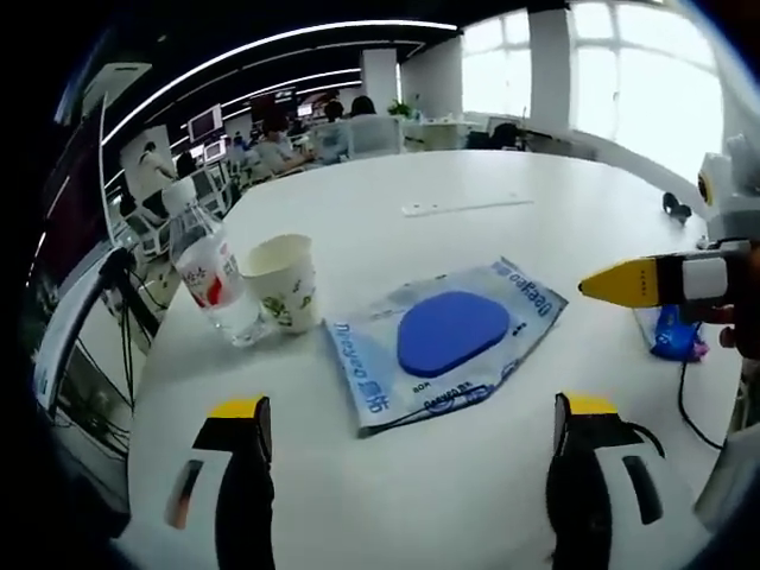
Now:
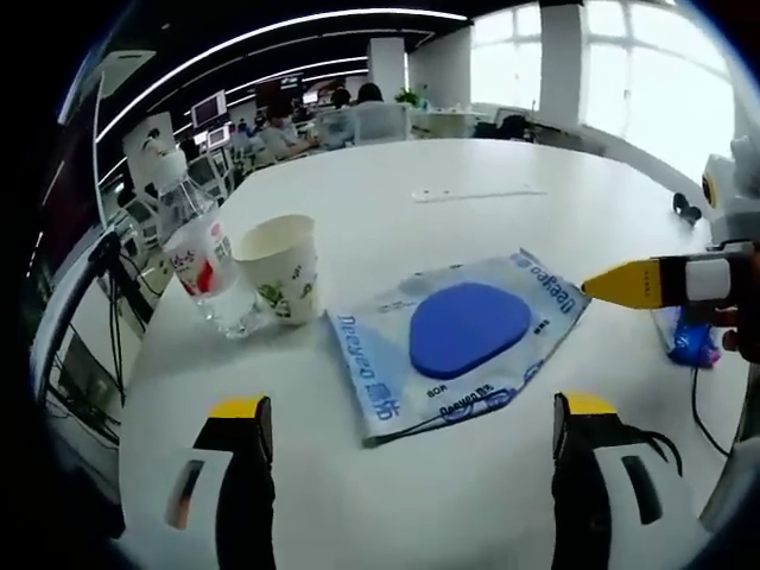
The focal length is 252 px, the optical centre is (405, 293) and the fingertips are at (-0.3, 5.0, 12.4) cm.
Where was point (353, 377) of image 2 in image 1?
[348, 377]
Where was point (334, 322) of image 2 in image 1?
[330, 329]
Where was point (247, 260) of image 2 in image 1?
[252, 276]
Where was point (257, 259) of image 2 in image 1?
[261, 275]
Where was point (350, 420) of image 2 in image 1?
[345, 415]
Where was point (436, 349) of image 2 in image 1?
[422, 351]
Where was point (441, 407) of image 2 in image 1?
[425, 401]
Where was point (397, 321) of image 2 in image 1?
[387, 327]
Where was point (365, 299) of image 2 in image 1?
[358, 309]
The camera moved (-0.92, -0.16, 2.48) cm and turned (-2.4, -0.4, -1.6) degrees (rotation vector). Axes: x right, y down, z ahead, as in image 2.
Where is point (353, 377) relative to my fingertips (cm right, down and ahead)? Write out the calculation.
Match in image 1: (348, 377)
Lens distortion: small
Without the rotation = (348, 377) rotated by (2.4, 0.4, 1.6) degrees = (348, 364)
Disparity in y = 364 - 377 = -13 px
Pixels from centre = 364 - 293 = 71 px
Depth = (focal length * move down - pixels from centre * move ahead) / disparity = (252 * (-0.16) - 71 * 2.48) / (-13) = (-40.32 - 176.08) / (-13) = -216.4 / (-13) = 16.6 cm
Right of the camera ≈ -3.6 cm
Down from the camera ≈ 5.8 cm
From the fingertips = (right, down, depth) - fingertips = (-3.6, 5.8, 16.6) - (-0.3, 5.0, 12.4) = (-3.3, 0.8, 4.2) cm
Would closing now pinch that exact spot? no
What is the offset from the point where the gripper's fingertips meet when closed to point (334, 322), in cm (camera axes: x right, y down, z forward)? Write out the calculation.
Match in image 1: (330, 329)
Lens distortion: small
Without the rotation = (330, 329) rotated by (2.4, 0.4, 1.6) degrees = (331, 316)
Disparity in y = 316 - 322 = -6 px, too small to triangulate
Estimated depth ≈ 18.4 cm
Right of the camera = (x - centre x) * depth / focal length = (334 - 405) * 18.4 / 252 = -5.2 cm
Down from the camera = (y - centre y) * depth / focal length = (322 - 293) * 18.4 / 252 = 2.1 cm
From the fingertips = (right, down, depth) - fingertips = (-5.2, 2.1, 18.4) - (-0.3, 5.0, 12.4) = (-4.9, -2.9, 6.0) cm
Would closing now pinch that exact spot? no
